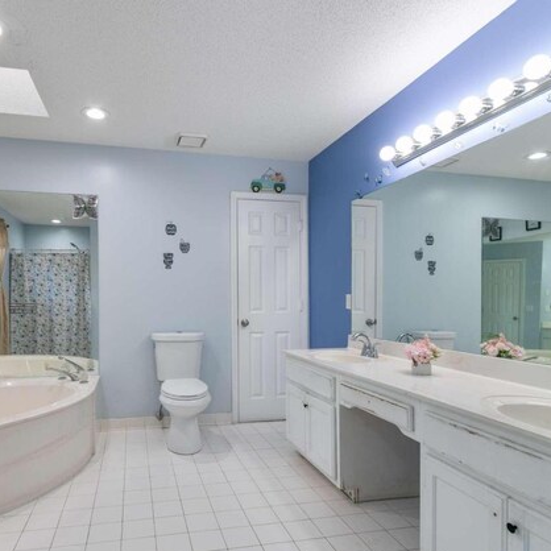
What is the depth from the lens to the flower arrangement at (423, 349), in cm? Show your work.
Edge pixels: (406, 351), (441, 351)
True size across the line of sight: about 17.9 cm
Size in pixels = 441 - 406 = 35 px
Focal length: about 400 px
Distance from the camera = focal length * true size / size in pixels = 400 * 17.9 / 35 = 204.6 cm
